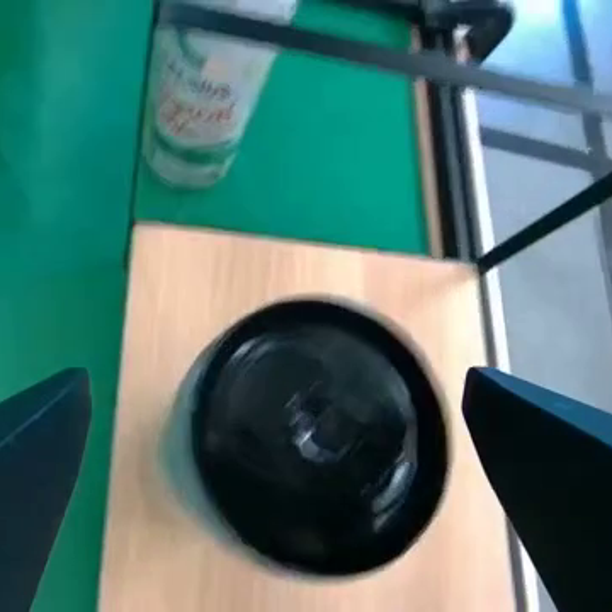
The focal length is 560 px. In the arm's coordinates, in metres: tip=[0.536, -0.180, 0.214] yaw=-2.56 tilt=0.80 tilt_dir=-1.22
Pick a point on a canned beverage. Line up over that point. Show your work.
Canned beverage: pixel (209, 68)
Where the gripper would land: (292, 404)
Offset right in the image ~ -0.008 m
Offset up in the image ~ 0.163 m
Image right, in the arm's axes = (cos(yaw), sin(yaw)) = (cos(-2.56), sin(-2.56)) = (-0.836, -0.549)
Image up, in the arm's axes = (-sin(yaw), cos(yaw)) = (0.549, -0.836)
Move = offset right * image right + offset up * image up = -0.008 * (-0.836, -0.549) + 0.163 * (0.549, -0.836) = (0.096, -0.132) m
Target = tip + move = (0.536, -0.180) + (0.096, -0.132) = (0.632, -0.312) m
Distance to move = sqrt(0.096**2 + (-0.132)**2) = 0.163 m
Lined up already (within 0.02 m)? 0.163 >= 0.02, so no
